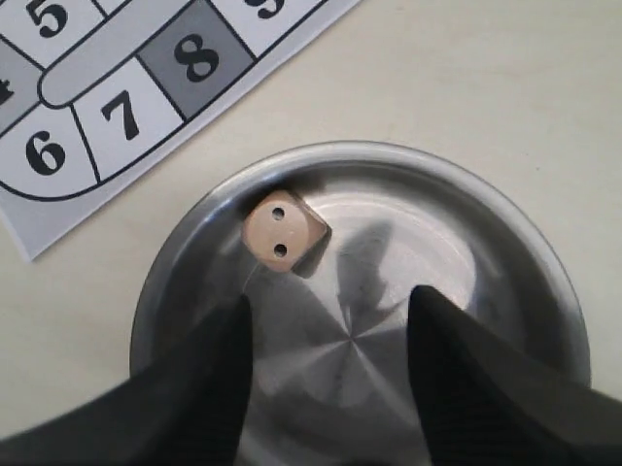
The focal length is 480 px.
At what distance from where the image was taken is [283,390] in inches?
9.02

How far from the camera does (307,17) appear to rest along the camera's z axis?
0.762ft

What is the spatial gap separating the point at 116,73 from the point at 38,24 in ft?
0.164

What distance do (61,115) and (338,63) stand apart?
14.3cm

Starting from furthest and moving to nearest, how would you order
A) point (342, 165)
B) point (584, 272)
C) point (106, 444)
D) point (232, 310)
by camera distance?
1. point (584, 272)
2. point (342, 165)
3. point (232, 310)
4. point (106, 444)

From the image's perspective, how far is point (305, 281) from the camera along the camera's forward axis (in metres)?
0.228

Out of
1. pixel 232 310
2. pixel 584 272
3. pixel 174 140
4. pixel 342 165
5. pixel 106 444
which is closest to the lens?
pixel 106 444

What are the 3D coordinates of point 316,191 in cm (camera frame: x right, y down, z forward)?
(0.3, -1.1, 22.6)

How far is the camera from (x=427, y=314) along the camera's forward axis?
10.8 cm

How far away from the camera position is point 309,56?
0.760ft

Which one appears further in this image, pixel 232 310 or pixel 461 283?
pixel 461 283

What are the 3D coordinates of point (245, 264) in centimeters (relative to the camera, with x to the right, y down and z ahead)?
(-3.1, 2.4, 23.0)

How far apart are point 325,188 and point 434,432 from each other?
13.7 centimetres

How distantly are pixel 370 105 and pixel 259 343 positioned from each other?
126mm

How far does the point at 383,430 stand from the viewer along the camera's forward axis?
0.734 ft

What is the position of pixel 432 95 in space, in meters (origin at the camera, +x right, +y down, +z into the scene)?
(0.057, -0.056, 0.225)

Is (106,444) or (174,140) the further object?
(174,140)

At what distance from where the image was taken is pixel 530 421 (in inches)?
2.57

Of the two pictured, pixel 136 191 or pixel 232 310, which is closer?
pixel 232 310

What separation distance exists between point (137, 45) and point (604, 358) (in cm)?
26.5

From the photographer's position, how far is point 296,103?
0.761 ft

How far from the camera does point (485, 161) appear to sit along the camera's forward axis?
8.72 inches

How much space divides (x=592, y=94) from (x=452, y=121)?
6.2 centimetres
